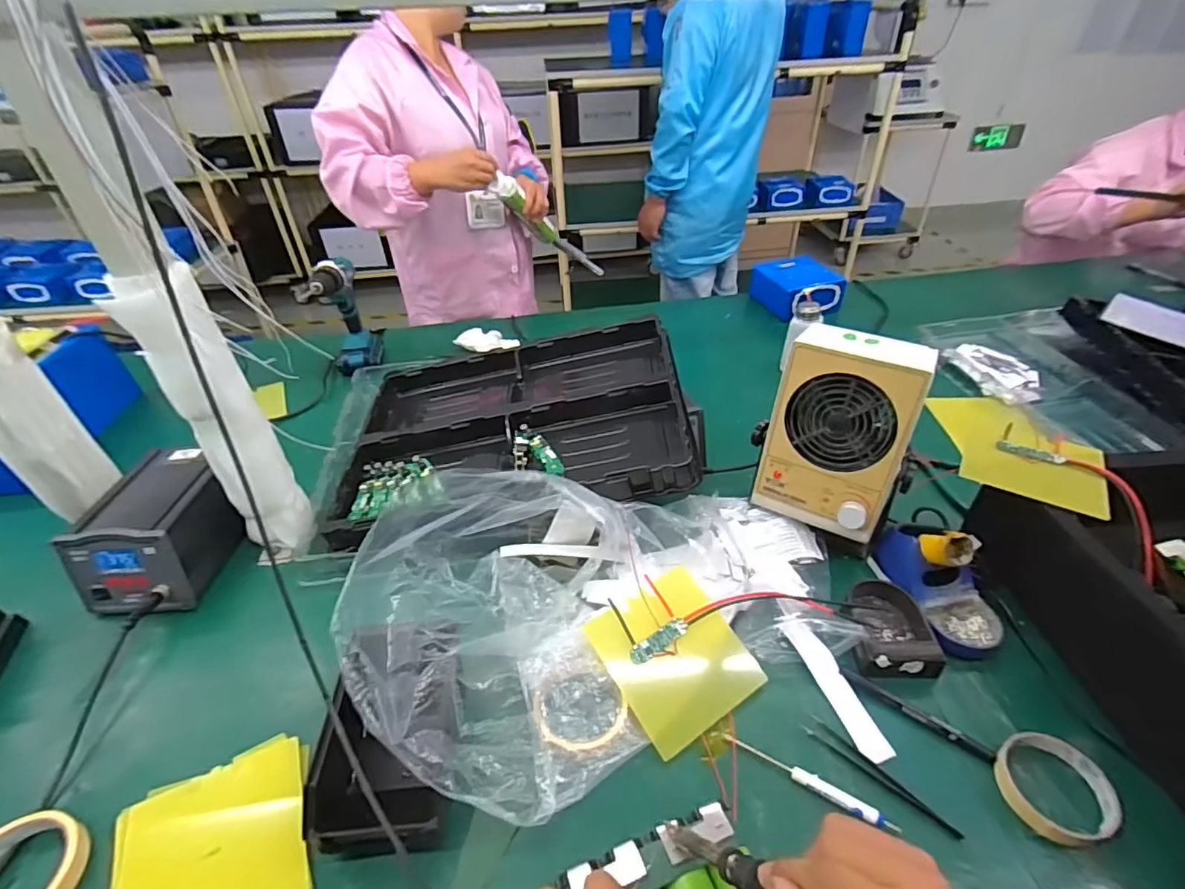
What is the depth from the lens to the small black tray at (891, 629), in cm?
58.5
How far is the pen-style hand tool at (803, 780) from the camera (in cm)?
47.7
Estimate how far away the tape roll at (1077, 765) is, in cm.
47.2
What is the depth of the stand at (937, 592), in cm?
59.8
